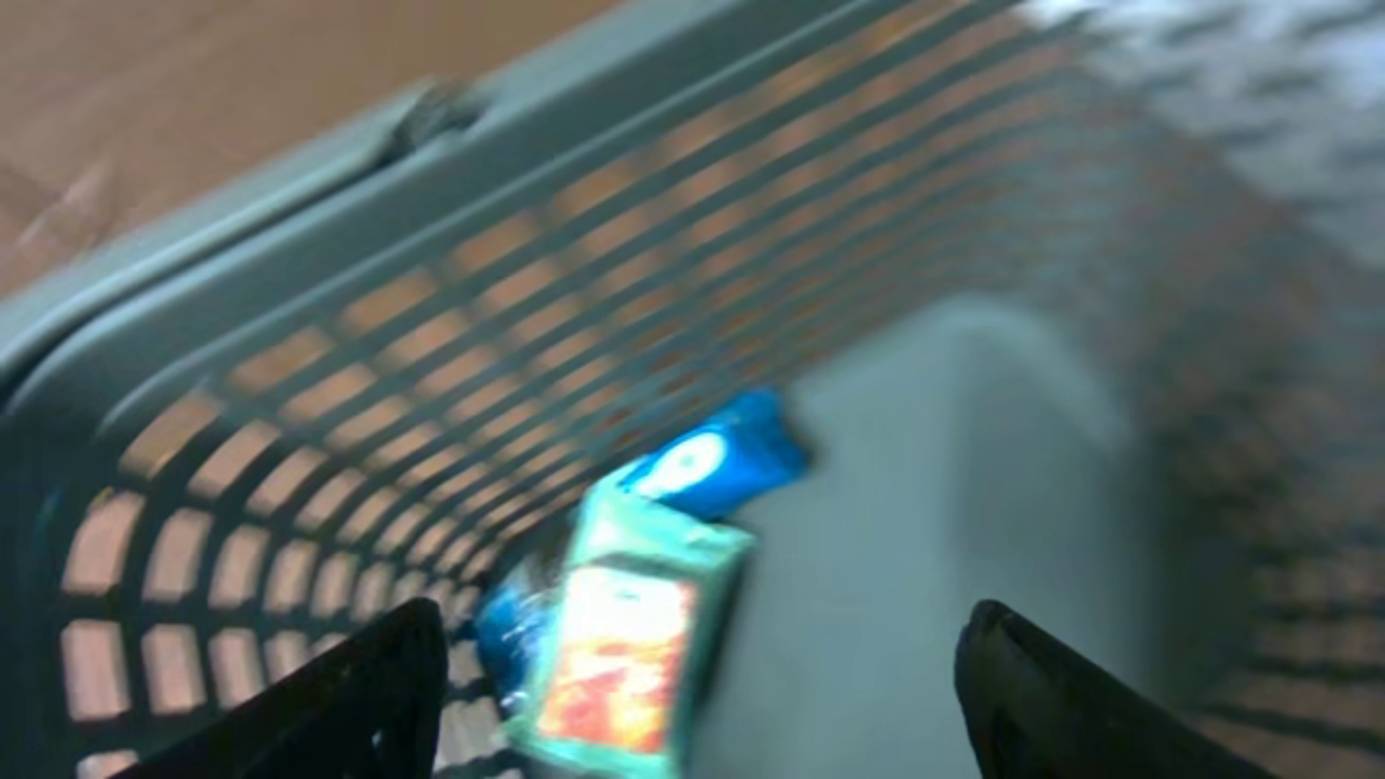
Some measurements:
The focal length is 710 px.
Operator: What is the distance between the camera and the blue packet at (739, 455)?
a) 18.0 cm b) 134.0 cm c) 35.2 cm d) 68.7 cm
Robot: c
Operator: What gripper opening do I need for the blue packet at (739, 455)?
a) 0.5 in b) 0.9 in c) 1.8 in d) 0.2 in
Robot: c
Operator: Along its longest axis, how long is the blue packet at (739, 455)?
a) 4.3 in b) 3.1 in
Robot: b
